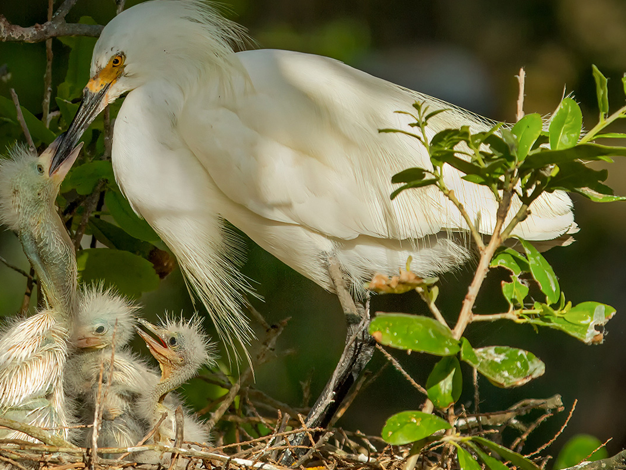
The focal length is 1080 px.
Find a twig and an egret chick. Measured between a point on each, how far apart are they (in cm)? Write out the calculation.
Twig: pixel (49, 59), depth ≈ 88.2 cm
Egret chick: pixel (33, 338), depth ≈ 78.5 cm
Gap in the image plane ≈ 21.8 cm
Depth gap = 88.2 - 78.5 = 9.7 cm
Total distance = √(gap in the image plane² + depth gap²) = √(21.8² + 9.7²) = 23.9 cm
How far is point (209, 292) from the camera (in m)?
0.933
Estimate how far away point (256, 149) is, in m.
0.847
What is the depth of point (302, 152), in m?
0.860
